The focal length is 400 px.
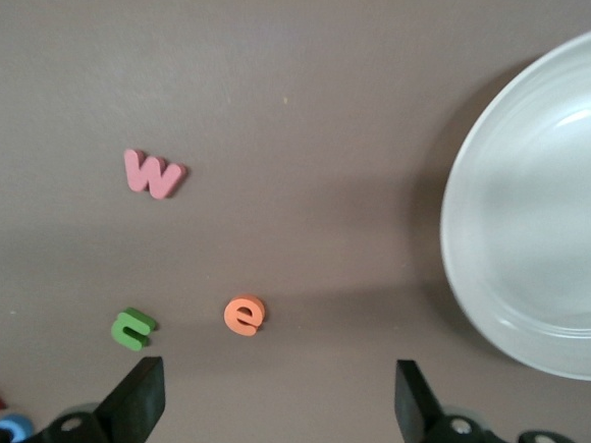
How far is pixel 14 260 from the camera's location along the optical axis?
0.27m

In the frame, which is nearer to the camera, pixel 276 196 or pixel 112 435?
pixel 112 435

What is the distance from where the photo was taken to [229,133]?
0.788 feet

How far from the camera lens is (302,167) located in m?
0.24

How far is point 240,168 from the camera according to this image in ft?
0.80

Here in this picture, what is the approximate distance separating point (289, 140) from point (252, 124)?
0.080 feet

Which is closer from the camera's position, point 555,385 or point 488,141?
point 488,141

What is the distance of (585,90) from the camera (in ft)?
0.68

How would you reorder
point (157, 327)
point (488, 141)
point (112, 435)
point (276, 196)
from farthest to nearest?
point (157, 327) → point (276, 196) → point (488, 141) → point (112, 435)

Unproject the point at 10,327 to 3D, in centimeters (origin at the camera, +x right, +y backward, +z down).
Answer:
(-20.2, -28.4, 7.5)

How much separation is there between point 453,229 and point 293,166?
10.1 centimetres

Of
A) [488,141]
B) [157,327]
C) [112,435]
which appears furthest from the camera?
[157,327]

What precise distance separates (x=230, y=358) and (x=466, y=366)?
160 mm

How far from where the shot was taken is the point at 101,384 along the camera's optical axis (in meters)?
0.29

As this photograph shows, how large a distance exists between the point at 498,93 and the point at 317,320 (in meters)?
0.17

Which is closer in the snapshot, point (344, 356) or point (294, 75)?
point (294, 75)

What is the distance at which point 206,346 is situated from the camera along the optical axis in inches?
10.76

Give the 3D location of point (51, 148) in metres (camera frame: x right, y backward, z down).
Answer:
(-0.154, -0.253, -0.046)

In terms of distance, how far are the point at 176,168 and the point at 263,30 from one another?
3.74 inches

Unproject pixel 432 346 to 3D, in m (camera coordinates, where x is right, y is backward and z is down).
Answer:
(0.091, -0.257, 0.083)

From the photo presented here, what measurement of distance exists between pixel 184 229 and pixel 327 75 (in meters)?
0.13

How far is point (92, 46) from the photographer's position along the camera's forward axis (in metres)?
0.24

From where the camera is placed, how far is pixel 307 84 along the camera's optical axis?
0.754 ft
